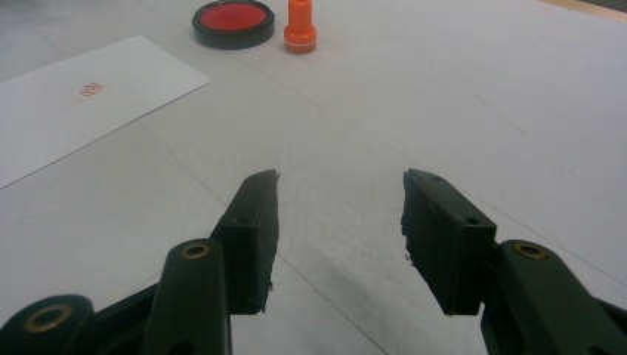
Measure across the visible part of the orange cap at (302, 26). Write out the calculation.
Physical span ≈ 2.2 cm
Opposite edges: (286, 26), (314, 26)
Span in the image = 314 − 286 = 28 px
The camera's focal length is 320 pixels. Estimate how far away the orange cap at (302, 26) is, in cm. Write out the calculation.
Distance = focal length × physical span / span in the image = 320 × 2.2 / 28 = 25.1 cm
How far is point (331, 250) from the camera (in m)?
0.14
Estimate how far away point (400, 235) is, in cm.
15.1
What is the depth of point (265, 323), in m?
0.12
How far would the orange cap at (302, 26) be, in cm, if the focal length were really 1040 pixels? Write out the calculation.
Distance = focal length × physical span / span in the image = 1040 × 2.2 / 28 = 81.7 cm
